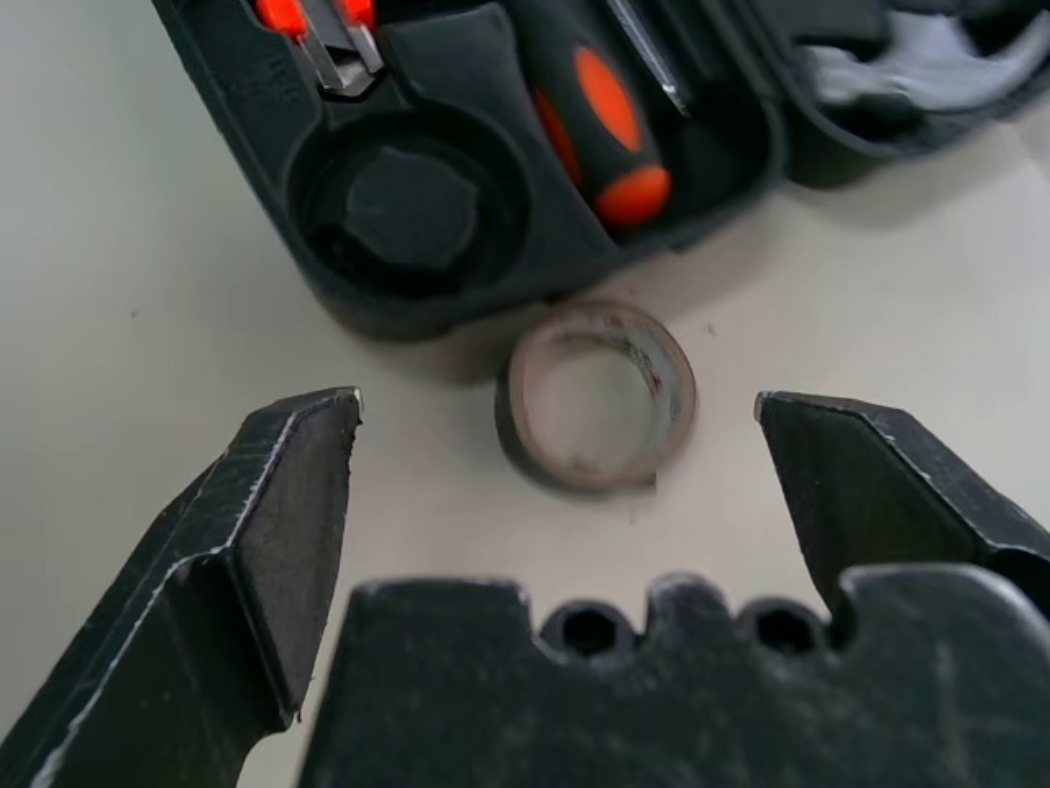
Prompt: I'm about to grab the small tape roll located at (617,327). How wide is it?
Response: About 2 inches

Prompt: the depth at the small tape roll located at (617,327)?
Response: About 7 inches

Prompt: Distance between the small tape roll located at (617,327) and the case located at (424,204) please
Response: About 2 inches

